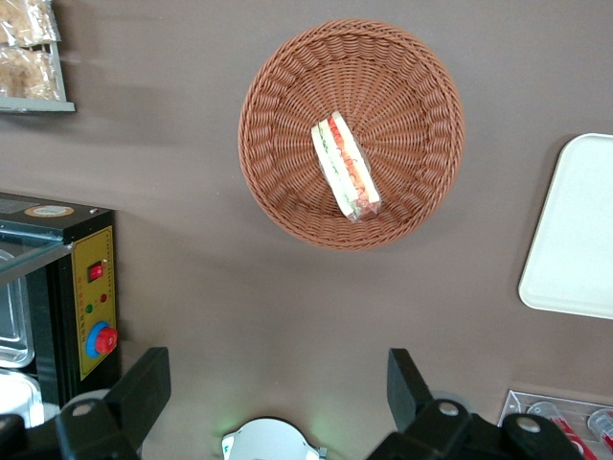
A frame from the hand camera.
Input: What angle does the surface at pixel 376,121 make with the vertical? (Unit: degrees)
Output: 88
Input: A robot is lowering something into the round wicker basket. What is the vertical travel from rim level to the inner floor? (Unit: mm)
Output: 46
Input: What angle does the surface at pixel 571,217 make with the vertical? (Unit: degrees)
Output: 89
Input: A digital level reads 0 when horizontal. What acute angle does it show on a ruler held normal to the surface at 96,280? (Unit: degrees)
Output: 0
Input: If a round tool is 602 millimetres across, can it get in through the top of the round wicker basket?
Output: No
